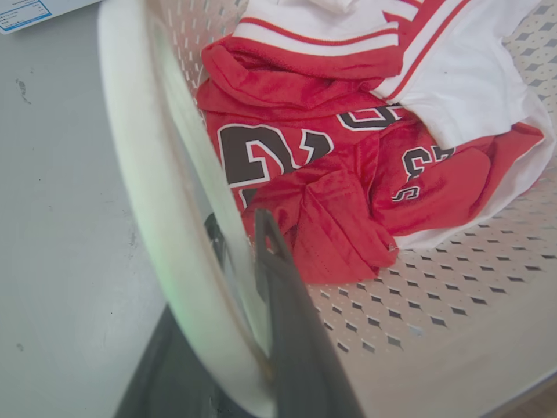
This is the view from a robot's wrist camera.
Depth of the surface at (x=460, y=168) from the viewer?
Approximately 0.216 metres.
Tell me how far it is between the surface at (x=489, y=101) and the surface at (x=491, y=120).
Approximately 0.014 metres.
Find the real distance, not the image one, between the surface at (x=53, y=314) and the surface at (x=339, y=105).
Approximately 0.273 metres.
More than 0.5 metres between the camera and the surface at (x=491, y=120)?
Nope.
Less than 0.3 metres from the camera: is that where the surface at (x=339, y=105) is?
Yep.
